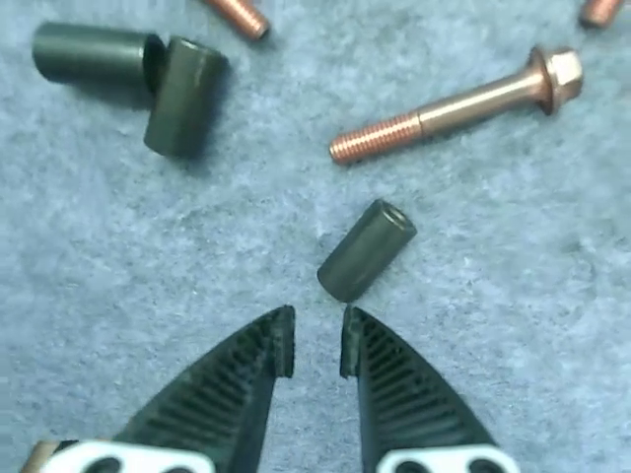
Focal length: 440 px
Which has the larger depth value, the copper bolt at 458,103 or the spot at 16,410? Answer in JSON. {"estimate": "spot at 16,410"}
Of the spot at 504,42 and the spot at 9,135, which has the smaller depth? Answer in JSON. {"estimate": "spot at 504,42"}
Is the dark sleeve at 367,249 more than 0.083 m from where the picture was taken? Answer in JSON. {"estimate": true}
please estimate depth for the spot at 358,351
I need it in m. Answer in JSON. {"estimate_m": 0.112}
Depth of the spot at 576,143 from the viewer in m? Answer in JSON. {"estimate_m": 0.141}
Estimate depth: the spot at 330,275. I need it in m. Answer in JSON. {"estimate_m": 0.152}
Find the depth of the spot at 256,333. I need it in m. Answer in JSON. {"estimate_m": 0.112}
